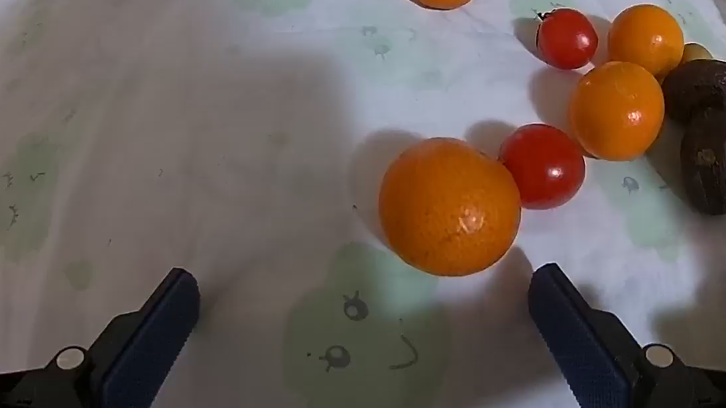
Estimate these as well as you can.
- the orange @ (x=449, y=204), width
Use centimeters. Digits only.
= 3.7
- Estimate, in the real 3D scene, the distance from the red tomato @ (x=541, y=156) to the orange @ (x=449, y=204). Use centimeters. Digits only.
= 3.9
